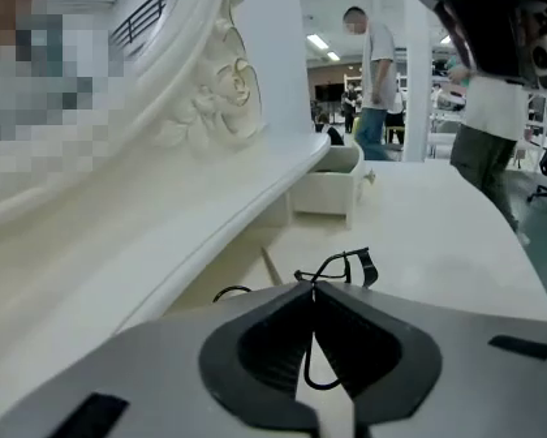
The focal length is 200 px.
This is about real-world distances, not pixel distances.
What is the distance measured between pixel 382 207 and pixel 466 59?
0.220 meters

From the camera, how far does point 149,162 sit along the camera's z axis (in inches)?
7.29

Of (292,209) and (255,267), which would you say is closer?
(255,267)

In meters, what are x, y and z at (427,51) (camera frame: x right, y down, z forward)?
(1.791, -1.964, 1.341)

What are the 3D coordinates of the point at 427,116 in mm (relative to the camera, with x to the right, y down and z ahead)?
(1927, -1247, 1766)

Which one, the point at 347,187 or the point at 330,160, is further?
the point at 330,160

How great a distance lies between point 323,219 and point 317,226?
0.056 ft

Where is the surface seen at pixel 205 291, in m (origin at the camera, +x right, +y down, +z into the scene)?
(-0.072, 0.076, 0.205)

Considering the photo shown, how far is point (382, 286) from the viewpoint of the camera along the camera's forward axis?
0.542ft

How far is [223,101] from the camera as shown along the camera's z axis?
0.240 m

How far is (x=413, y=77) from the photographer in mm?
1600

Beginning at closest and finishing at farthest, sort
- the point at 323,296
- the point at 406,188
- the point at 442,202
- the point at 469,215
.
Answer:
1. the point at 323,296
2. the point at 469,215
3. the point at 442,202
4. the point at 406,188

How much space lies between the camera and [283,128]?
0.549m

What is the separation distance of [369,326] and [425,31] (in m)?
3.034

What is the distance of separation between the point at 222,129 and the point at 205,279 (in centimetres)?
19.6

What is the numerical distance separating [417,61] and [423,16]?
24.69 inches

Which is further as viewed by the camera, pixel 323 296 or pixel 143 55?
pixel 143 55

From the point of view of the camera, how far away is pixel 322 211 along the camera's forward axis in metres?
0.254

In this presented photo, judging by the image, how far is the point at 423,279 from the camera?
15.5 cm

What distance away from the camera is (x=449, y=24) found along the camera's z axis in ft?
0.218

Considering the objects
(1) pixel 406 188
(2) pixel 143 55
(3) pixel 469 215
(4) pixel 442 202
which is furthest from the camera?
(1) pixel 406 188

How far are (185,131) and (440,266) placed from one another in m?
0.321

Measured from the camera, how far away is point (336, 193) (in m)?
0.232
